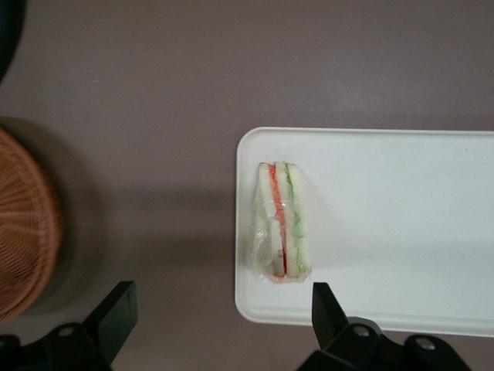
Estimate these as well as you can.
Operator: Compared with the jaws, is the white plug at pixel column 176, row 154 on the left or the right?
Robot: No white plug in view
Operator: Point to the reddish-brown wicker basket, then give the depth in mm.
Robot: column 27, row 224, 414 millimetres
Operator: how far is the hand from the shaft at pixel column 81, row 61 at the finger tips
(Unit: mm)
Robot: Not in view
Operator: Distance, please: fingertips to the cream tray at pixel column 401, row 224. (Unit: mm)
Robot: 303 millimetres
